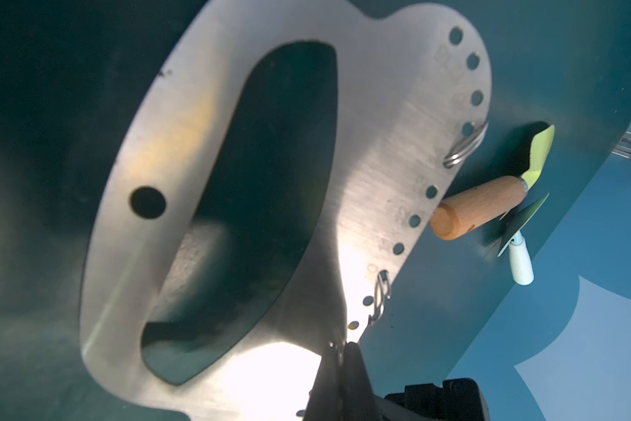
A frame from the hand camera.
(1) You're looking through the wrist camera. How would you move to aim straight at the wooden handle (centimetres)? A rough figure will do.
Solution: Right 8cm, up 1cm.
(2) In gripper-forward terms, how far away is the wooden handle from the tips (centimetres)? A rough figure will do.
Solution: About 8cm.
